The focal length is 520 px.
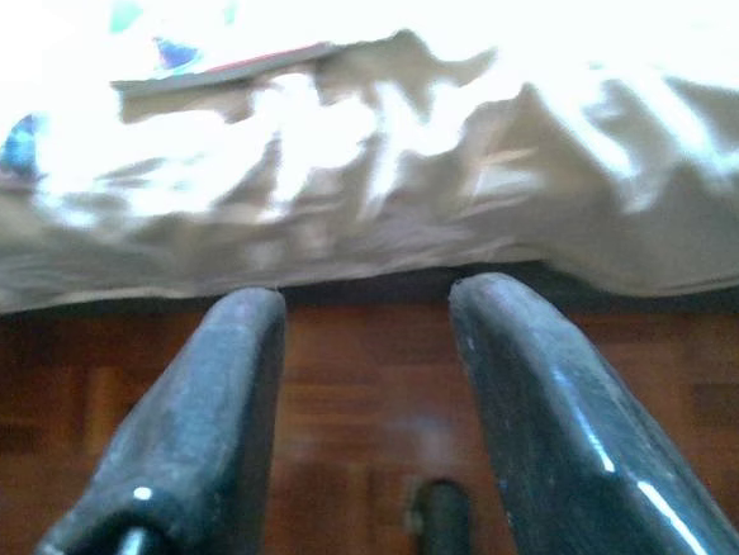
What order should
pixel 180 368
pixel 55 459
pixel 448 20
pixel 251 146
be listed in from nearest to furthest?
pixel 180 368
pixel 448 20
pixel 251 146
pixel 55 459

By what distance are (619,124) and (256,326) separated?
283 mm

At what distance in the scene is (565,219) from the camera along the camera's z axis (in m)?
0.342

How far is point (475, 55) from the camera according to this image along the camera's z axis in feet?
0.957

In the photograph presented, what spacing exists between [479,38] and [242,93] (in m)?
0.147

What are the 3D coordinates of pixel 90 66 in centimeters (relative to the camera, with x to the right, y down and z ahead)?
(-18.1, -13.7, 32.3)

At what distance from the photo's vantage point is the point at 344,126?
1.016 ft

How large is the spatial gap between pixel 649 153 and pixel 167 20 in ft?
1.007

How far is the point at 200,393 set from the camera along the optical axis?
62mm

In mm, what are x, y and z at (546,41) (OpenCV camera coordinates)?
(101, -134, 286)

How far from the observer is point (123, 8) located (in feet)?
1.063

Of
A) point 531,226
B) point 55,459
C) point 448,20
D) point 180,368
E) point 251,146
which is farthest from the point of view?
point 55,459

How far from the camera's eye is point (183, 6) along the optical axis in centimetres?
31.5

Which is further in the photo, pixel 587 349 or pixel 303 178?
pixel 303 178

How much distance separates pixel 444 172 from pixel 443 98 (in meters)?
0.044

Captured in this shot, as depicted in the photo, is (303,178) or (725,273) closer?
(303,178)

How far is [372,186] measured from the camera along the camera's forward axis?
32.3cm

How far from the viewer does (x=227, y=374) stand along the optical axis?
65mm

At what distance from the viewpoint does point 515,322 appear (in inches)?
3.00

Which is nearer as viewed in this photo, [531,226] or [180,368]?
[180,368]

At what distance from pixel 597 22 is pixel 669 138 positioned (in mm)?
79

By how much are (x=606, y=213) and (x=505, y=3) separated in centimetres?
14.6

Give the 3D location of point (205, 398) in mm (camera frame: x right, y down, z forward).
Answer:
(-20, 15, 61)
